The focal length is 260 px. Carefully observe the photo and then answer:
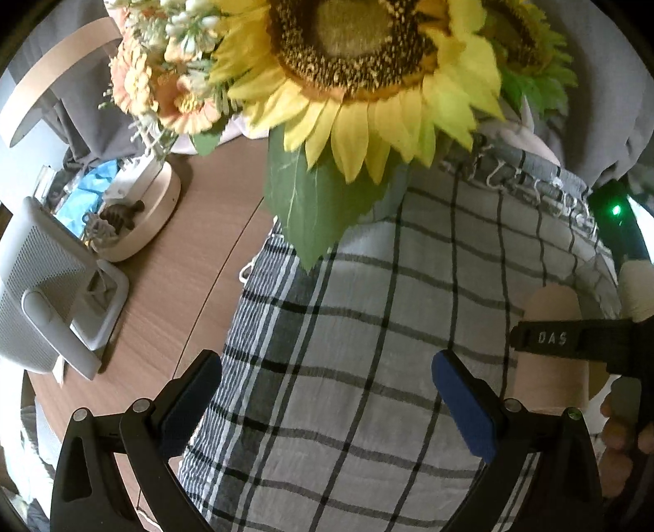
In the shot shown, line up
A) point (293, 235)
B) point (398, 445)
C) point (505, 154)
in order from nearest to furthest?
point (293, 235) < point (398, 445) < point (505, 154)

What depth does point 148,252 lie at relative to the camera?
28.3 centimetres

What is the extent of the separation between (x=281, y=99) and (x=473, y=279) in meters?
0.224

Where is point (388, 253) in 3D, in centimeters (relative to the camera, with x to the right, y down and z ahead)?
(5.9, -1.2, 24.1)

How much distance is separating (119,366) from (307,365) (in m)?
0.233

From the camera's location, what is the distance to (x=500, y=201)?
10.21 inches

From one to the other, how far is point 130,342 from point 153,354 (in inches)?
1.81

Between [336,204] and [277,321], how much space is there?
0.476 ft

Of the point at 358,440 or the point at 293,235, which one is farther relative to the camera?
the point at 358,440

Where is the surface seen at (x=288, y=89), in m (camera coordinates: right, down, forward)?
(-0.014, -0.064, 0.076)

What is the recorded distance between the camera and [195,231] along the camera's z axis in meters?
0.288

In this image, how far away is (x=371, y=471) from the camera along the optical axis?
0.494ft

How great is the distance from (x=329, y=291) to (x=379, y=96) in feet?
0.580

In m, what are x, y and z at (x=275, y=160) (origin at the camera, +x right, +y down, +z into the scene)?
(-0.028, -0.059, 0.131)

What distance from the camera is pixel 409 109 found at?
0.217 feet

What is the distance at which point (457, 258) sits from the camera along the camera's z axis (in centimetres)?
23.1

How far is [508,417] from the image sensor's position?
0.053 metres

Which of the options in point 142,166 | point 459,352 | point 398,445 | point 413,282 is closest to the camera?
point 398,445

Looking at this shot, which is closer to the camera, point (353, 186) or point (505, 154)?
point (353, 186)

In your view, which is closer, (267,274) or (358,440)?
(358,440)

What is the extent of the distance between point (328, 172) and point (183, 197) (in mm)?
316

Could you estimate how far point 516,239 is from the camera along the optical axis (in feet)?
0.771

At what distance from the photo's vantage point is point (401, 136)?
71mm
